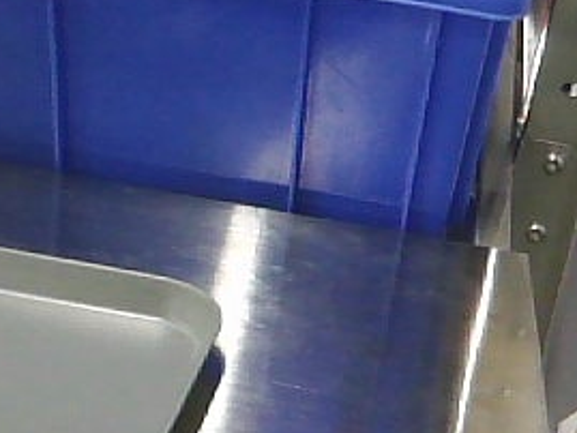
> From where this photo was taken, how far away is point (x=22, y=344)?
41.0 cm
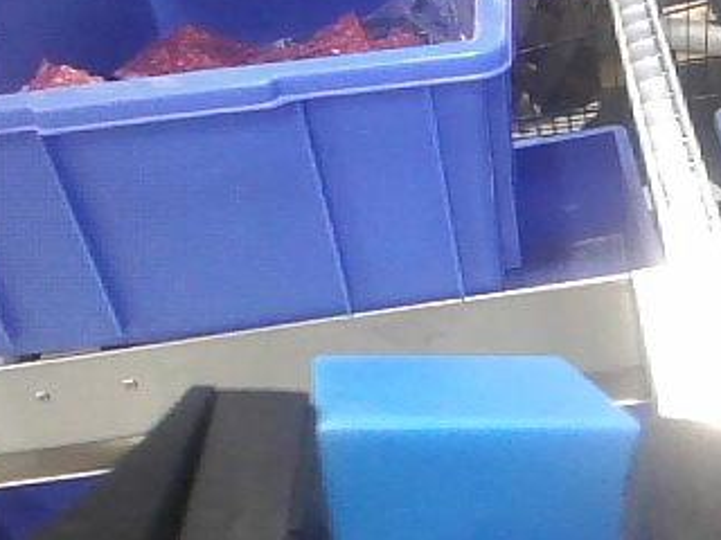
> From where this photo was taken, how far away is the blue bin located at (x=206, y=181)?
58.9 cm
